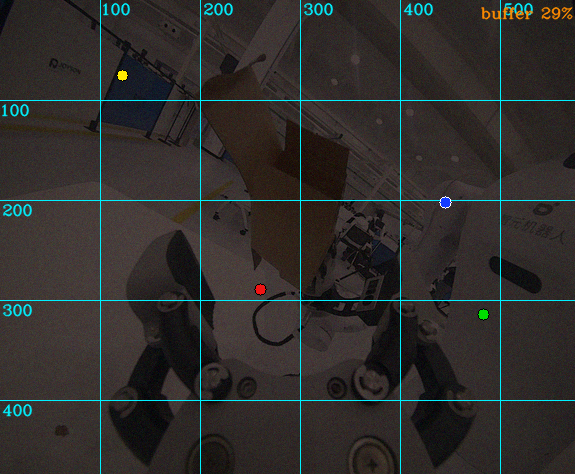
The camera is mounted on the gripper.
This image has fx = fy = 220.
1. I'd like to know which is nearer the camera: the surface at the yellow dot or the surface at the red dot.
the surface at the red dot
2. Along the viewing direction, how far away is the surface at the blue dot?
44.1 cm
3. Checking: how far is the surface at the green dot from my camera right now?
28.2 cm
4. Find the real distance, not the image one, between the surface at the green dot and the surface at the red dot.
54.0 cm
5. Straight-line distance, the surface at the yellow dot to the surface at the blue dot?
397.9 cm
